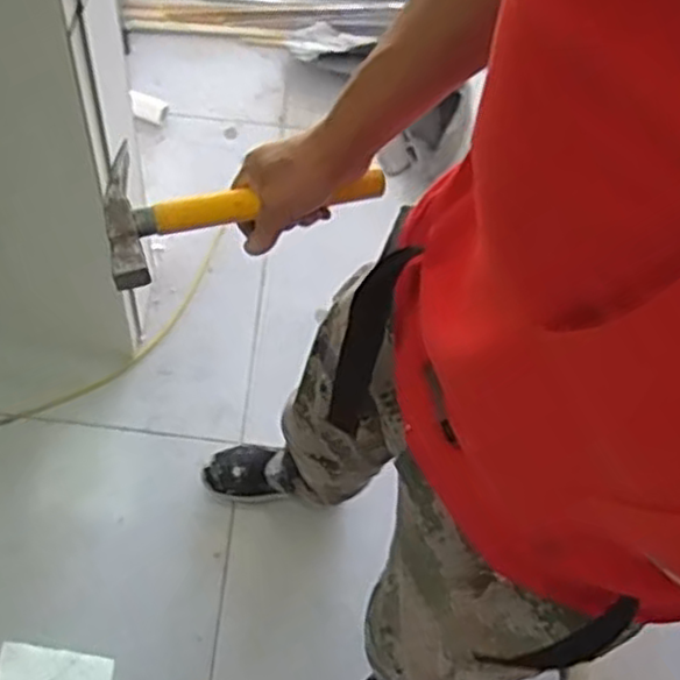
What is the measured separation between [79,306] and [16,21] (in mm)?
574

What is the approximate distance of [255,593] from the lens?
1404 mm

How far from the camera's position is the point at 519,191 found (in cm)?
33.3

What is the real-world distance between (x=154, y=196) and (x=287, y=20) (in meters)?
0.63

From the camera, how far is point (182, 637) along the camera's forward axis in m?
1.36

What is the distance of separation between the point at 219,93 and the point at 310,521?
1.07 metres

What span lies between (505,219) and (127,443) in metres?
1.28

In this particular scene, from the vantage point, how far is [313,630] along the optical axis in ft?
4.53

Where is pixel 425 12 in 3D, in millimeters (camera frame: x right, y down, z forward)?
(55, -226, 595)

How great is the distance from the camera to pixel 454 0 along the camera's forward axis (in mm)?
589

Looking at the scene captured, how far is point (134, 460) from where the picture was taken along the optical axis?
4.908 ft

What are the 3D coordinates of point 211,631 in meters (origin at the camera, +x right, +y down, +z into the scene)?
(-0.228, 0.513, 1.366)

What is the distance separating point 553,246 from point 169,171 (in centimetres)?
166.1

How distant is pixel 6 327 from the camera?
1642 mm

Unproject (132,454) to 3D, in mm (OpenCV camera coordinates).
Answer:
(-402, 222, 1502)

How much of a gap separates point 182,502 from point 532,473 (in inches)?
45.88

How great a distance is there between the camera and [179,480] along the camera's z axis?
149.1 cm

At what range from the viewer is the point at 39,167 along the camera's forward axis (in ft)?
5.47
